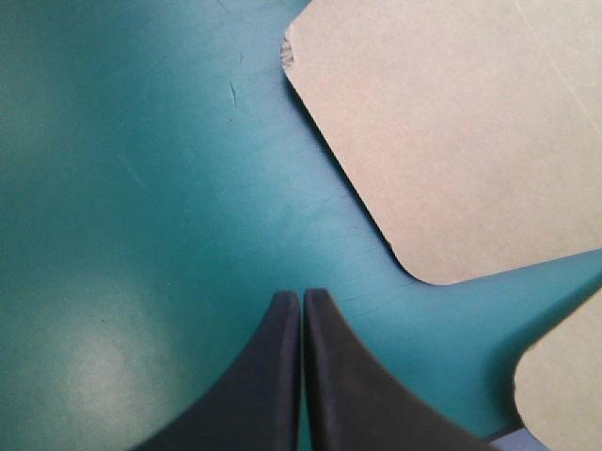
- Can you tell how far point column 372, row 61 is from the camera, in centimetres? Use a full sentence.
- The camera depth at point column 372, row 61 is 19.0 centimetres.
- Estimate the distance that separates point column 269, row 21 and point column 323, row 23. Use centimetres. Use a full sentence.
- The straight-line distance between point column 269, row 21 and point column 323, row 23 is 2.2 centimetres.
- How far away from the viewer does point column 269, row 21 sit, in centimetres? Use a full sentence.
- Along the camera's viewing axis, point column 269, row 21 is 19.5 centimetres out.
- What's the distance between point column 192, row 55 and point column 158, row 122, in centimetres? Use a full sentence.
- Point column 158, row 122 lies at a distance from point column 192, row 55 of about 3.2 centimetres.
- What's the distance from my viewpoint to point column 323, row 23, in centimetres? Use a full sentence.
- Point column 323, row 23 is at a depth of 19.3 centimetres.
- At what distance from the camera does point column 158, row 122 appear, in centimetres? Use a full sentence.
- The distance between the lens and point column 158, row 122 is 18.8 centimetres.
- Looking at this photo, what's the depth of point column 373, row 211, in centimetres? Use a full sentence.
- From the lens, point column 373, row 211 is about 17.9 centimetres away.
